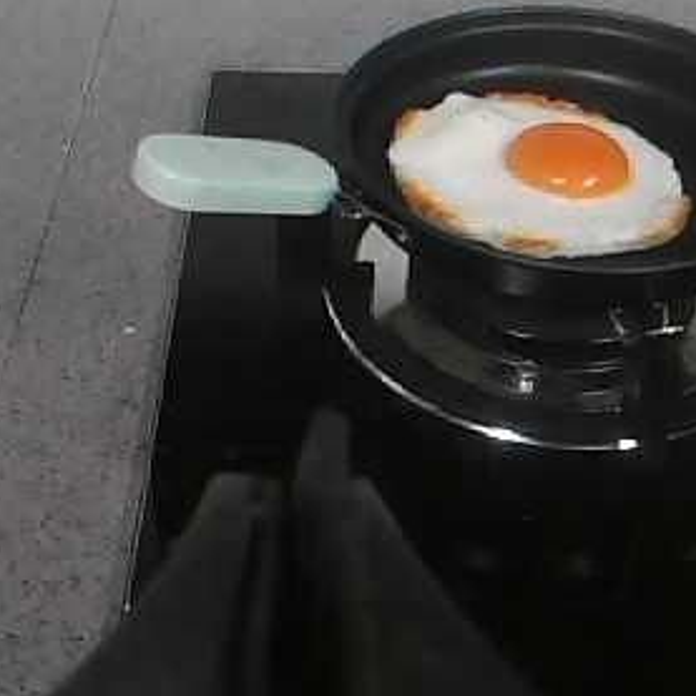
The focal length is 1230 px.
Q: Suppose a robot must pull the fried egg at (528, 174), not push it, so it lines up with the image centre. Which side of the fried egg at (528, 174) should the gripper hold, left or right?
A: left
Q: If I put my fingers on the left side of the fried egg at (528, 174), from the camera's view, are they between the fried egg at (528, 174) and the pale blue handle?
A: yes
Q: Which half of the frame is the worse place to drop a tool that must not touch the pale blue handle, left or right?
A: left
